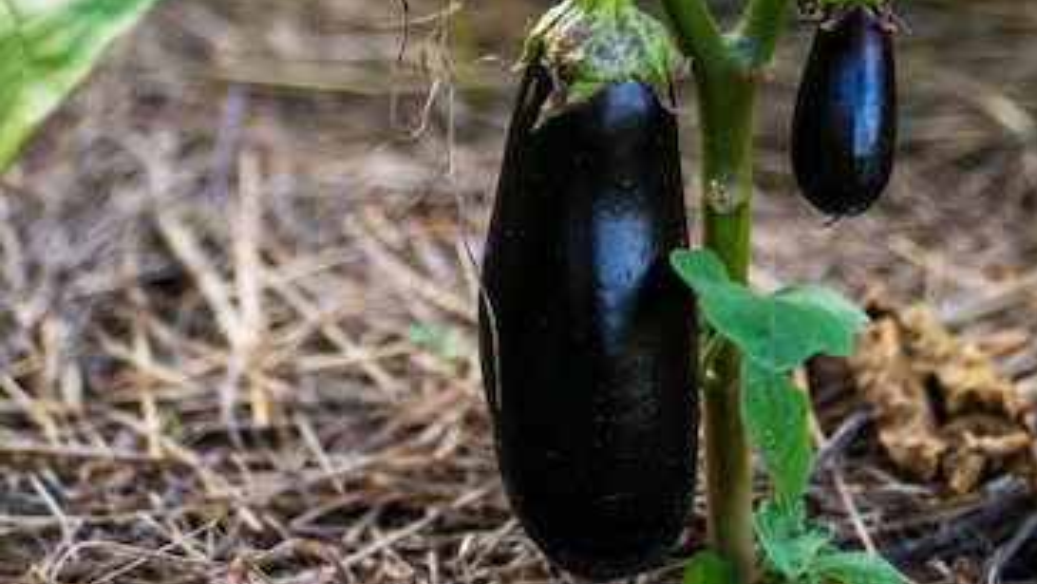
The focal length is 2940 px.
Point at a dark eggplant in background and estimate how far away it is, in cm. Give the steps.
Position in the image: (593, 326)
Edges: (537, 58), (599, 576)
Apparent size = √((599 − 537)² + (576 − 58)²) = 522 px
True size ≈ 15.6 cm
Depth = focal length × true size ÷ apparent size = 2940 × 15.6 ÷ 522 = 87.9 cm
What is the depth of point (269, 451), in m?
1.146
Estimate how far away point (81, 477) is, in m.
1.108
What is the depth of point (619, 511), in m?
0.889
